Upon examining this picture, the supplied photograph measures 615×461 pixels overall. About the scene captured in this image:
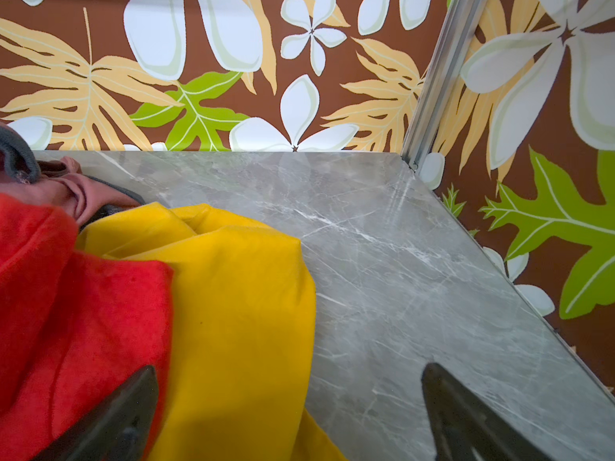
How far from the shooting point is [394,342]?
0.222 metres

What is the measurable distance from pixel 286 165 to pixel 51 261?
1.162 feet

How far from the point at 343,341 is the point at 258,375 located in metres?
0.096

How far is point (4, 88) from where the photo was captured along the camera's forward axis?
13.87 inches

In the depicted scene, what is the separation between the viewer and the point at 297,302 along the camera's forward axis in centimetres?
19.4

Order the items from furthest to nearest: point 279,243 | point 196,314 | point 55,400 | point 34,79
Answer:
point 34,79 → point 279,243 → point 196,314 → point 55,400

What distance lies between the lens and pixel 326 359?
204 millimetres

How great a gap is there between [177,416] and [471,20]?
0.533 metres

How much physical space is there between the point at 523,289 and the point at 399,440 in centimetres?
26.6

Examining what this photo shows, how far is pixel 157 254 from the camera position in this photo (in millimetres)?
138

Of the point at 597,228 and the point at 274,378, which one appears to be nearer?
the point at 274,378

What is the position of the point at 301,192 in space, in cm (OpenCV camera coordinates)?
(-1.0, -4.9, 36.5)

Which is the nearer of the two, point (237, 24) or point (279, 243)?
point (279, 243)

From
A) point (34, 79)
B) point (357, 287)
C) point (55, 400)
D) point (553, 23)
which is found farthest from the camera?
point (34, 79)

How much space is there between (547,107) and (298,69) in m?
0.313

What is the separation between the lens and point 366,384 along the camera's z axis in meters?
0.195

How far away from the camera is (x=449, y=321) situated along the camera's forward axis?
0.243 meters

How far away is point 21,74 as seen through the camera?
0.347 metres

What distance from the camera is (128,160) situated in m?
0.376

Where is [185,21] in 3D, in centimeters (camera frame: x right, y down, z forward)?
(-16.8, -26.8, 34.8)

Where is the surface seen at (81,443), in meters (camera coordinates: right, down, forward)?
(-0.053, 0.047, 0.058)

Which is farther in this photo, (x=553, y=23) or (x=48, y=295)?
(x=553, y=23)

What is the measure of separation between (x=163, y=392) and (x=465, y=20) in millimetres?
529
